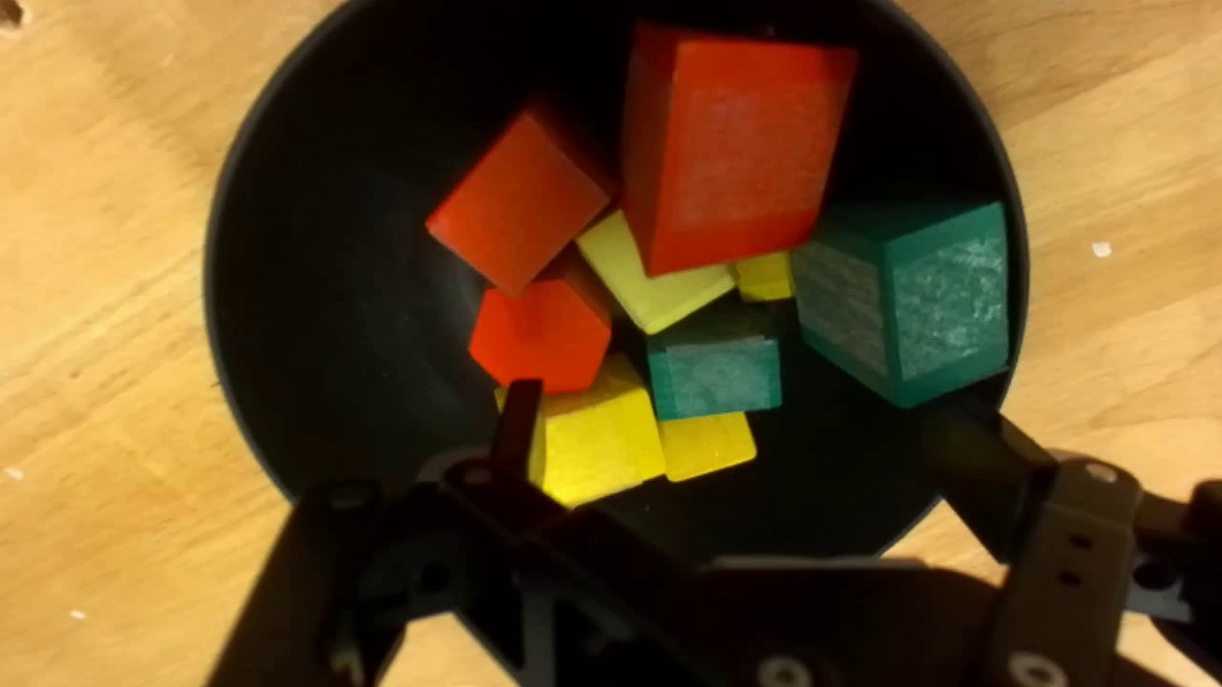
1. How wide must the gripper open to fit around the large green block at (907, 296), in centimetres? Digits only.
4.7
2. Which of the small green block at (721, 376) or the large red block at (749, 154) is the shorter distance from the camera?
large red block
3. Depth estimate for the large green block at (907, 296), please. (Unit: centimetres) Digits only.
13.8
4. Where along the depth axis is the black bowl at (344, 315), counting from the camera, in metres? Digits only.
0.181
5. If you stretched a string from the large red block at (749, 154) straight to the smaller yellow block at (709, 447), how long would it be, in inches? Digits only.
3.7
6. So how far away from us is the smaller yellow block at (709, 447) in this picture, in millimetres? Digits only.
204
